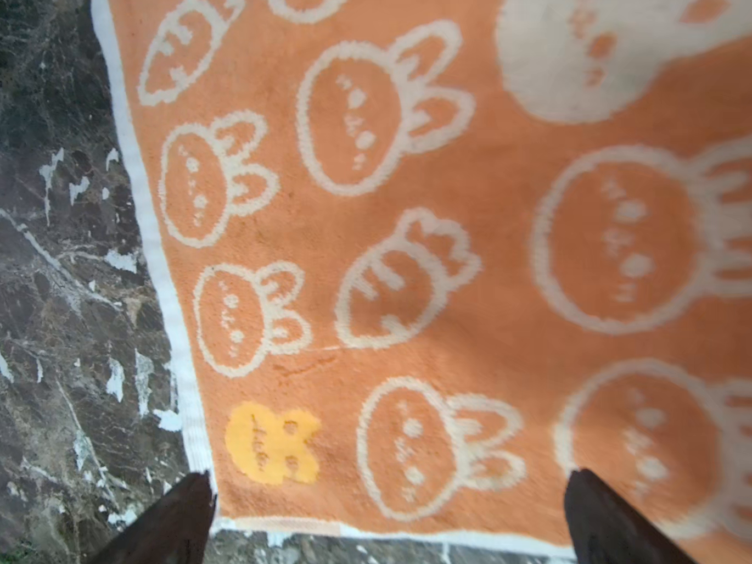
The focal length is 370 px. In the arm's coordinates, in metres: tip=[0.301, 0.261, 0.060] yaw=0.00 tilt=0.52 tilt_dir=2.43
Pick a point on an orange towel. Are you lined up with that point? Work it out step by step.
Orange towel: pixel (522, 194)
Going straight down, the gripper lands at: (434, 407)
Gap right in the picture ≈ 0.028 m
Gap up in the picture ≈ 0.072 m
Picture right, in the arm's axes = (cos(yaw), sin(yaw)) = (cos(0.00), sin(0.00)) = (1.000, 0.000)
Picture up, in the arm's axes = (-sin(yaw), cos(yaw)) = (0.000, 1.000)
Move = gap right × picture right + gap up × picture up = 0.028 × (1.000, 0.000) + 0.072 × (0.000, 1.000) = (0.028, 0.072) m
New position = tip + move = (0.301, 0.261) + (0.028, 0.072) = (0.329, 0.333) m
Distance to move = √(0.028² + 0.072²) = 0.077 m
Lined up (within 0.02 m)? 0.077 ≥ 0.02, so no
